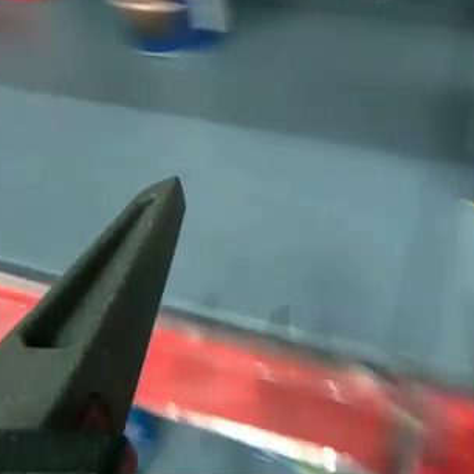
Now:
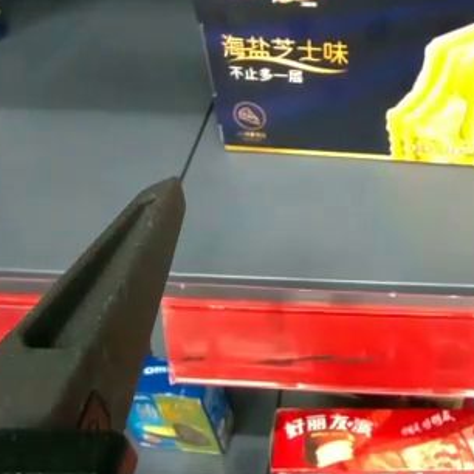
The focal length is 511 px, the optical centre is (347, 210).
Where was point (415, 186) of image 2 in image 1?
out of view
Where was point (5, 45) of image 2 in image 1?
[225, 53]
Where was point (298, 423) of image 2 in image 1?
hidden
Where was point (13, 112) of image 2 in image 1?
[244, 126]
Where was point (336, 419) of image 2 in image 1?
out of view
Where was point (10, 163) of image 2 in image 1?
[250, 184]
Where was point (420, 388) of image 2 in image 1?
out of view
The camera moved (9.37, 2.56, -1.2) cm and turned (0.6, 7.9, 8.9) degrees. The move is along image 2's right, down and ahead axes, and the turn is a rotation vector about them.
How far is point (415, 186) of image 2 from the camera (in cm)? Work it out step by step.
Same point in image 1: out of view, so can't triangulate
Depth: about 26.8 cm
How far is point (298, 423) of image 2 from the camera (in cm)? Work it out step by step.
Same point in image 1: hidden, so can't triangulate
Depth: about 49.2 cm
